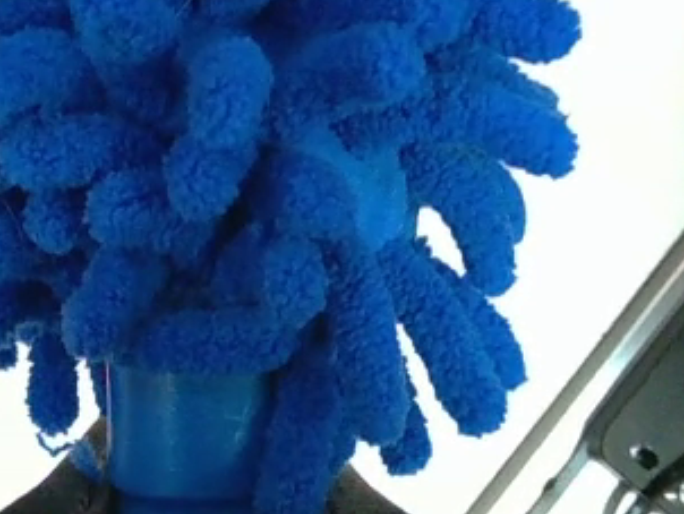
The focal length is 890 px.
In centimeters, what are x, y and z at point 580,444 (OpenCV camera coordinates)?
(8.1, 6.5, 31.6)

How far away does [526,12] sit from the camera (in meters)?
0.106

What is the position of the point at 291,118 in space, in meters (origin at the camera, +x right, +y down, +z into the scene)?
(-0.006, -0.014, 0.095)

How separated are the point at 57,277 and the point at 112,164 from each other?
1.9 centimetres

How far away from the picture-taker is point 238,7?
95 mm

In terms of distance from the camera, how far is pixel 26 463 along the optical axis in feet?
0.887

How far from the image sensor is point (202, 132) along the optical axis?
9.0cm

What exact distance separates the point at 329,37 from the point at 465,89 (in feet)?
0.060

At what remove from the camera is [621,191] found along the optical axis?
1.049ft

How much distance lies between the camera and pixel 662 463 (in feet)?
1.027

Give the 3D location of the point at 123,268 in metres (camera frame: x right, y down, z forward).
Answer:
(-0.024, 0.001, 0.097)

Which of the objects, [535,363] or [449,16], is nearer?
[449,16]

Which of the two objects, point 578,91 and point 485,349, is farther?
point 578,91

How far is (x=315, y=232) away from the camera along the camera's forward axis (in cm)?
9.5

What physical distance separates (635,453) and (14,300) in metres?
0.256

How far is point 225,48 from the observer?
0.091m

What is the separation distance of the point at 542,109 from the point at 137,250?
5.0cm

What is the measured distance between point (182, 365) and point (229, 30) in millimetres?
37

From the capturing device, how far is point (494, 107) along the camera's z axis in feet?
0.348

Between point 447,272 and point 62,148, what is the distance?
0.159 feet

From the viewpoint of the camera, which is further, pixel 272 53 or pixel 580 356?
pixel 580 356
